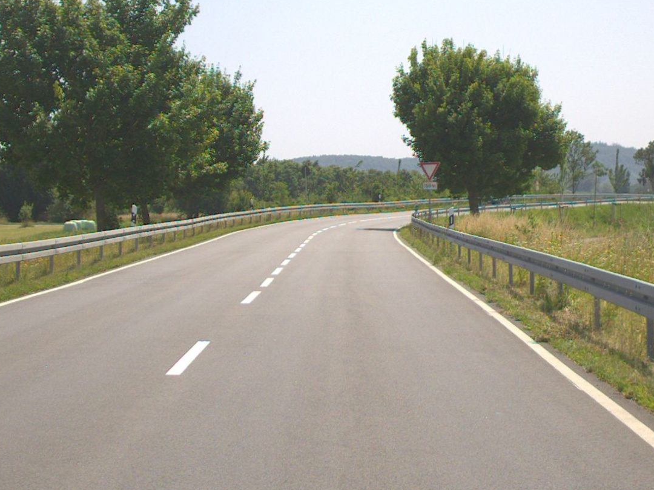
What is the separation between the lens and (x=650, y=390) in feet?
51.8

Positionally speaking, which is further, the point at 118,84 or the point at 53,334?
the point at 118,84

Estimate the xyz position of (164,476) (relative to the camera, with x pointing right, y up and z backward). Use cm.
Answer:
(-89, -127, -1143)

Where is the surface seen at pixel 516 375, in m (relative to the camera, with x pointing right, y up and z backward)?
(1.61, -1.10, -17.61)

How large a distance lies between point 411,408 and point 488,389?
1.54 metres

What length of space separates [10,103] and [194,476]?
202ft

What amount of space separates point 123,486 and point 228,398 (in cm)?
465

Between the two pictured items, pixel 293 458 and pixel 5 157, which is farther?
pixel 5 157

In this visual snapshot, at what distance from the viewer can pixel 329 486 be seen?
430 inches

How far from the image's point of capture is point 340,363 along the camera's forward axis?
61.1ft

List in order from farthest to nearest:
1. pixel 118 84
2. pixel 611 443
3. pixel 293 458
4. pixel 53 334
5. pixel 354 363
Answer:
1. pixel 118 84
2. pixel 53 334
3. pixel 354 363
4. pixel 611 443
5. pixel 293 458

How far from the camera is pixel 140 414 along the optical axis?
14.4 meters

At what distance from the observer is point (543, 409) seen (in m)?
14.8

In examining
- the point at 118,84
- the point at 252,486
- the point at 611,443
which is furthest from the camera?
the point at 118,84

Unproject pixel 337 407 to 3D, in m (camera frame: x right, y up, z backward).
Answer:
(0.08, -1.16, -14.86)

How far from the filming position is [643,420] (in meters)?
14.2

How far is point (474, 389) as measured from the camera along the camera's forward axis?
53.5ft

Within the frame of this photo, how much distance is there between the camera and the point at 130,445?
12674mm

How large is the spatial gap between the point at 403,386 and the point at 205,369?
211 cm

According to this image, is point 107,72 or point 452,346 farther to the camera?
point 107,72

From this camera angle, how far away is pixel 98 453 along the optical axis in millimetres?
12355

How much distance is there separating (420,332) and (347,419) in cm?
872

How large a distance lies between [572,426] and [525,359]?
214 inches
